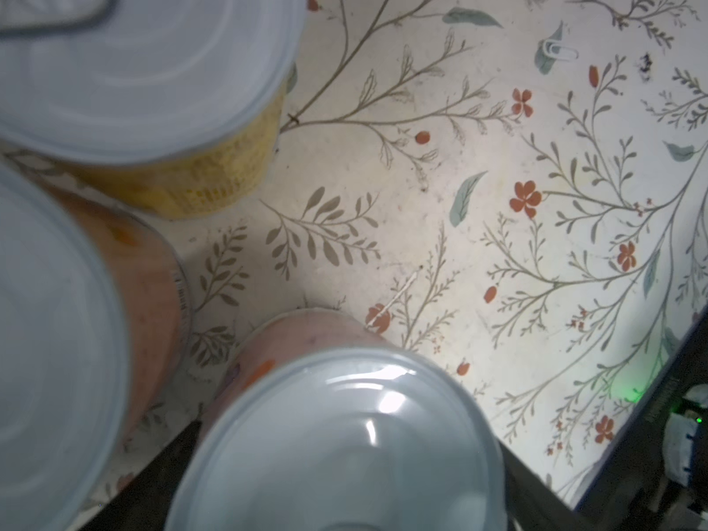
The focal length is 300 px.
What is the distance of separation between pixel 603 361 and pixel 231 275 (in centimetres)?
20.4

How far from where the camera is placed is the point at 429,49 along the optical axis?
0.143m

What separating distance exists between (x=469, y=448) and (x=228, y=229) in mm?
100

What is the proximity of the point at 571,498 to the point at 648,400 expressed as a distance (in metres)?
0.073

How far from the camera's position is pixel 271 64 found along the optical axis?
61mm

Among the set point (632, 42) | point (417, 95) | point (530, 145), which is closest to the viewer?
point (417, 95)

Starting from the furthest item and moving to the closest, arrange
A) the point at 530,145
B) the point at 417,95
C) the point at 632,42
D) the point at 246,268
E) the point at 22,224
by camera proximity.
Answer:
1. the point at 632,42
2. the point at 530,145
3. the point at 417,95
4. the point at 246,268
5. the point at 22,224

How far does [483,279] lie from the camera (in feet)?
0.498

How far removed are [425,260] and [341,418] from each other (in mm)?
92

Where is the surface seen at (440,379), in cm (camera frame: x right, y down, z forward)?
(1.8, 2.3, 6.6)

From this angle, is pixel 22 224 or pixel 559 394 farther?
pixel 559 394

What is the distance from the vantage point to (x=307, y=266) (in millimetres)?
123

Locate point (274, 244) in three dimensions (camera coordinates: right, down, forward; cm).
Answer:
(-3.2, -0.8, 11.8)

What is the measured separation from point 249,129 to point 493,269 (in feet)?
0.433

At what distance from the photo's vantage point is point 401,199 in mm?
138

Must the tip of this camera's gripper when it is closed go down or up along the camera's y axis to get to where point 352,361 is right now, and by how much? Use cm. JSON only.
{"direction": "up", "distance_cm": 3.3}

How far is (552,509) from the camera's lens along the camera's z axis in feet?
0.212

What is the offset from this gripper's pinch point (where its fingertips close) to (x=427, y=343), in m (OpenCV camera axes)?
(0.041, -0.017, 0.048)

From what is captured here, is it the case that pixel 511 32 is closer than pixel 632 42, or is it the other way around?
pixel 511 32

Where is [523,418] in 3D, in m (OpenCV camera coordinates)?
(0.086, 0.073, 0.159)

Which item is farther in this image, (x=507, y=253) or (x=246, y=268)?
(x=507, y=253)

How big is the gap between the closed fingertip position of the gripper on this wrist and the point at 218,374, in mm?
49

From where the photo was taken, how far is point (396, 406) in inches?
2.57

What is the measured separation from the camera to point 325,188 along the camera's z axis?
126 mm

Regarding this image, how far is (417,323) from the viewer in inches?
5.50

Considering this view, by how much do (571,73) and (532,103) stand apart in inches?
1.29

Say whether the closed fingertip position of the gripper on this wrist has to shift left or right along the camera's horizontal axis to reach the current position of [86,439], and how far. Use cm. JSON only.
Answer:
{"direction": "left", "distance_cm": 3.9}
